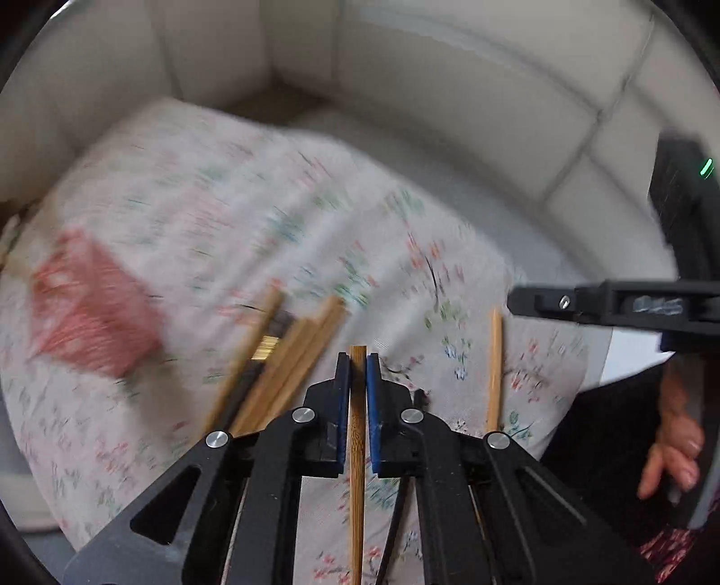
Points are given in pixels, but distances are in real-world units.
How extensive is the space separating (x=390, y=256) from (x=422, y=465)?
0.594ft

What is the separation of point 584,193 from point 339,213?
615mm

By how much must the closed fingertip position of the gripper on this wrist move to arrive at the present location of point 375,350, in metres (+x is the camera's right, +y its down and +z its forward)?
(0.010, 0.004, 0.064)

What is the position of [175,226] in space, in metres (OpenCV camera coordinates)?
(-0.188, -0.071, 0.230)

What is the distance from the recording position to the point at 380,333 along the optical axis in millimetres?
200

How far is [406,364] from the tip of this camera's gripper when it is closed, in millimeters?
71

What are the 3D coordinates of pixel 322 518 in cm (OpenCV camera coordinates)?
(-2.6, 15.2, 14.4)

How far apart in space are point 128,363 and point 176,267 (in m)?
0.098

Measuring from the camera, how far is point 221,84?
719mm

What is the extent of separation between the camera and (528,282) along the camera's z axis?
0.225 meters

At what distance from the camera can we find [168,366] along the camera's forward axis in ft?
0.584

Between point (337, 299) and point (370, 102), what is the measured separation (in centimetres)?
81.9

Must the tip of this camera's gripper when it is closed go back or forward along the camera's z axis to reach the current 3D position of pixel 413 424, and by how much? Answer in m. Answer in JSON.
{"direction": "back", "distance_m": 0.055}

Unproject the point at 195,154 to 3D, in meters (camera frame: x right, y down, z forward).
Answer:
(-0.210, -0.179, 0.274)

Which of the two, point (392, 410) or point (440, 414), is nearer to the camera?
point (392, 410)

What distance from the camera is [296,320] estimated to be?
200 millimetres

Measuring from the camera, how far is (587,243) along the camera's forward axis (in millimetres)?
546

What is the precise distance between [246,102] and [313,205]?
101.5 cm

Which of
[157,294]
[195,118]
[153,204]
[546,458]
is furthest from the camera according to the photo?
[195,118]

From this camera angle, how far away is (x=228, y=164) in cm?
26.6

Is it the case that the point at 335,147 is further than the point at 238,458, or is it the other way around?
the point at 335,147

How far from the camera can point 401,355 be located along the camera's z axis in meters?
0.194

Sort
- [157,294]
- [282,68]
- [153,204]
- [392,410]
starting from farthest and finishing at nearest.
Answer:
[282,68]
[153,204]
[157,294]
[392,410]

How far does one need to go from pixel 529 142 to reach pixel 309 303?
0.636m

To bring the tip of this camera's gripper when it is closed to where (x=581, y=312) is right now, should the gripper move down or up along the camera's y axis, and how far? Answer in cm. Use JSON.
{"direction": "up", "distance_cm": 2.6}

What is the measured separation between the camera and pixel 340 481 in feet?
0.512
